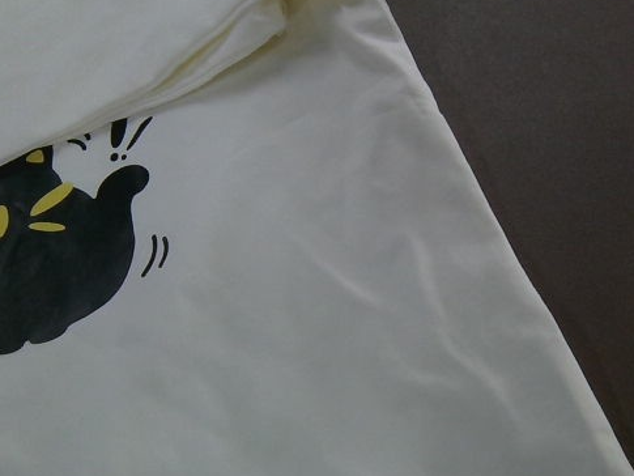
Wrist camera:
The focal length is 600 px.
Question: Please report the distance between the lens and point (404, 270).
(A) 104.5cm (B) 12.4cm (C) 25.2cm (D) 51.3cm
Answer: (C)

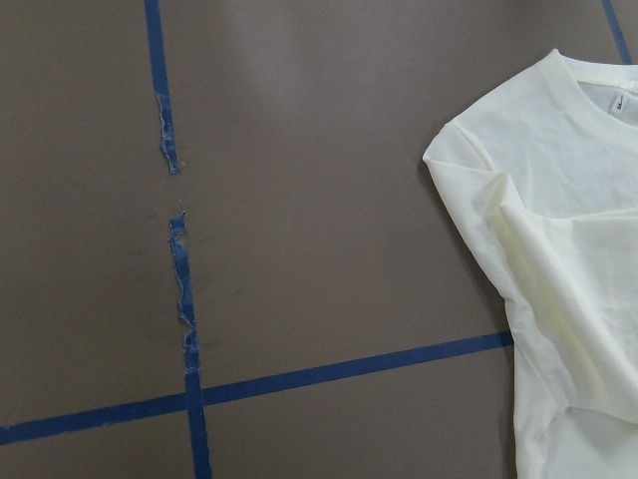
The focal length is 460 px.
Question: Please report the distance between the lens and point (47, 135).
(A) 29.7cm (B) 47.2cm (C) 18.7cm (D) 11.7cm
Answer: (A)

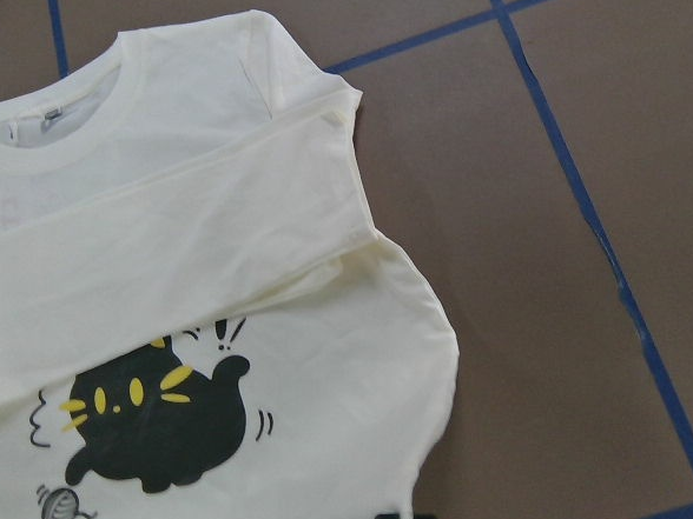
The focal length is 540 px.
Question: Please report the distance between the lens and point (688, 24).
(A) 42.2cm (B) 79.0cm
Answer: (A)

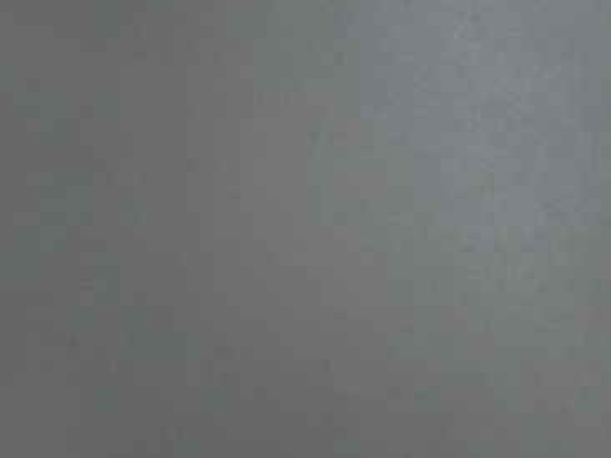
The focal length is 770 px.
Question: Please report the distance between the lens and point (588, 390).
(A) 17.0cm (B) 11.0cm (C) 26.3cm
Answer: (C)

